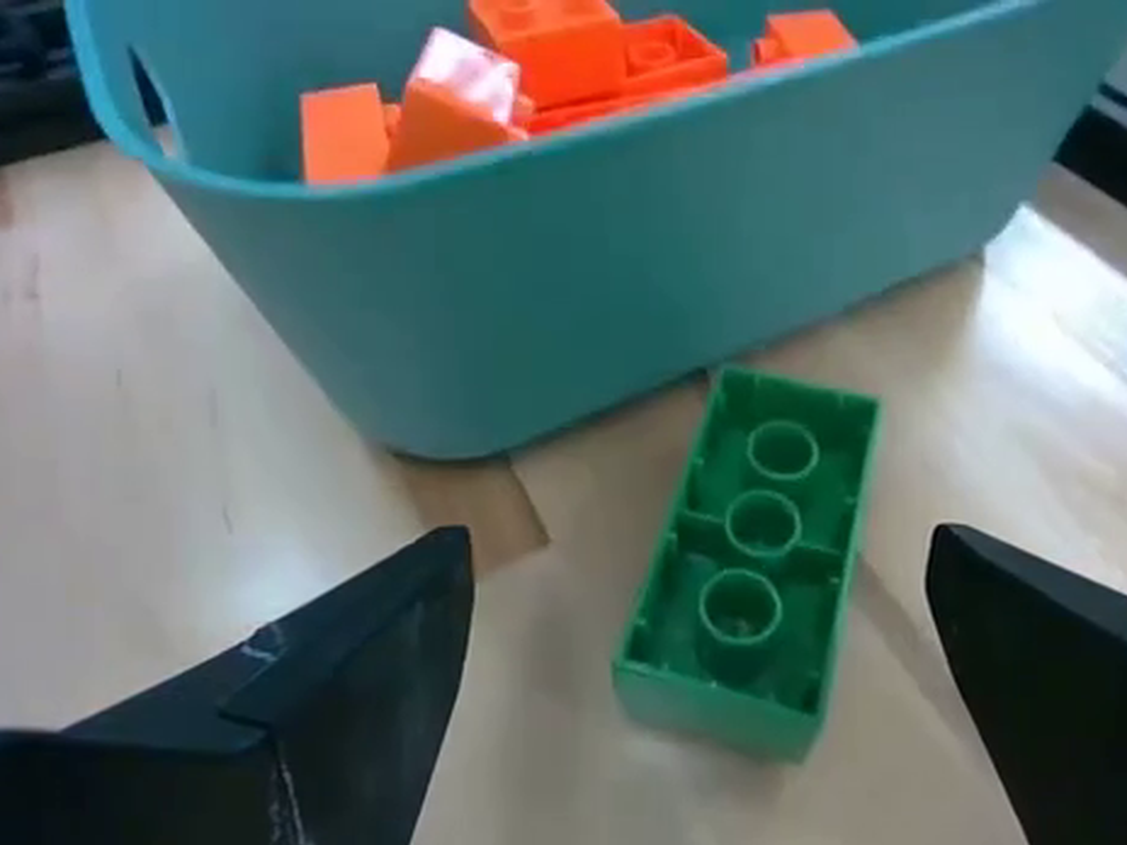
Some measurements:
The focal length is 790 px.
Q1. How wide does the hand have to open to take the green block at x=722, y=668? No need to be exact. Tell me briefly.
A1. Best guess: 3 centimetres.

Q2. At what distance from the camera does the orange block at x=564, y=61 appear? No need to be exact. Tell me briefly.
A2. Roughly 20 centimetres from the viewpoint.

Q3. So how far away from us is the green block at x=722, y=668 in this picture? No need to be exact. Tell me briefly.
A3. About 12 centimetres.

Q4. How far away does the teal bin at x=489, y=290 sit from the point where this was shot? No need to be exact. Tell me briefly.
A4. About 12 centimetres from the camera.

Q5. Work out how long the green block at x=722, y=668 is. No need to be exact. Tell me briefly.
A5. close to 6 centimetres

